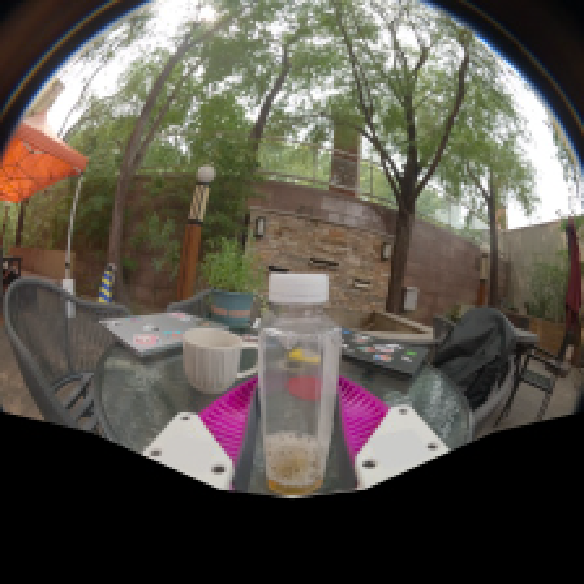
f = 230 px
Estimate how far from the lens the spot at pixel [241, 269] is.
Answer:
around 0.69 m
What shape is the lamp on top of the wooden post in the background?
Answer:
It's round, like a ball.
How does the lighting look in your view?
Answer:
It's daylight, with the sky showing bright and washed out between the trees.
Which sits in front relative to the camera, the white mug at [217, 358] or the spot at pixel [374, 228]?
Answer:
the white mug at [217, 358]
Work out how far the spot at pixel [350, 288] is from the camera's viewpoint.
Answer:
around 3.47 m
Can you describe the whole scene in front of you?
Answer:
I'm at a glass-topped table on an outdoor patio, with a clear plastic bottle right in front of me that has a little brownish liquid at the bottom. A mug, a potted plant and laptops covered in stickers are also on the table, with chairs around it. Behind them are a curved wall with a stone section, leafy trees and part of an orange canopy.
